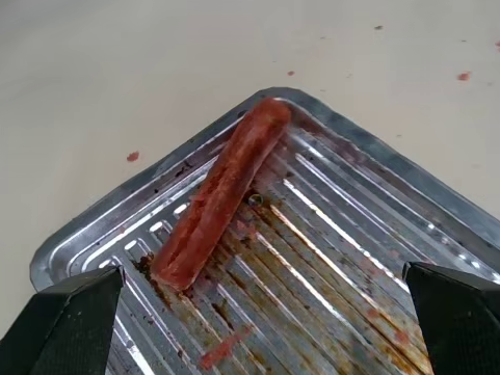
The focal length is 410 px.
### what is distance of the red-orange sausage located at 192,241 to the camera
The depth is 14.1 centimetres.

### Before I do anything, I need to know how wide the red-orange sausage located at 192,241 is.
About 1.5 centimetres across.

